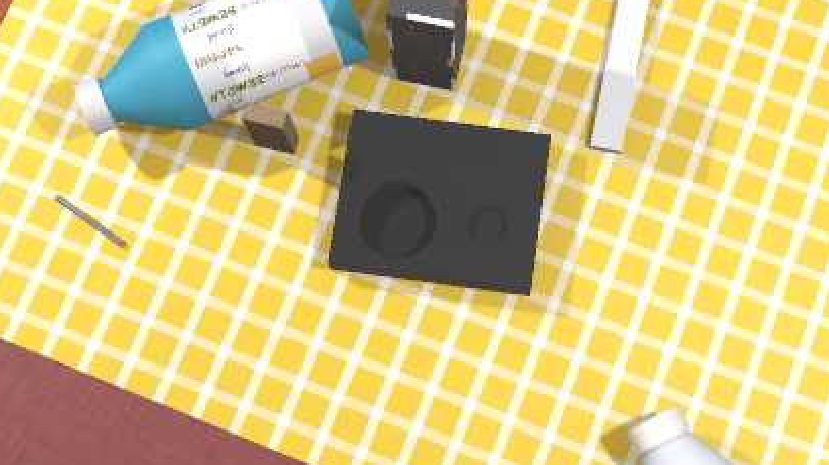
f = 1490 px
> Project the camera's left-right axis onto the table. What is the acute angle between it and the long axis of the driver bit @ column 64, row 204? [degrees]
35°
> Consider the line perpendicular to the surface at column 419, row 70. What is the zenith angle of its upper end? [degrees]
90°
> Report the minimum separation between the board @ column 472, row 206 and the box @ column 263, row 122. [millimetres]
30 mm
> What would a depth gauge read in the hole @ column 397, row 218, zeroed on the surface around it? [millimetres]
13 mm
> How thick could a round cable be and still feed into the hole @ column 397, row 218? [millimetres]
44 mm
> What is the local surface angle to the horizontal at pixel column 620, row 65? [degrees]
0°
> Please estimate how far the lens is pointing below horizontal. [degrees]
78°
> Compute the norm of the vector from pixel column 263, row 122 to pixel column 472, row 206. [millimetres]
123 mm
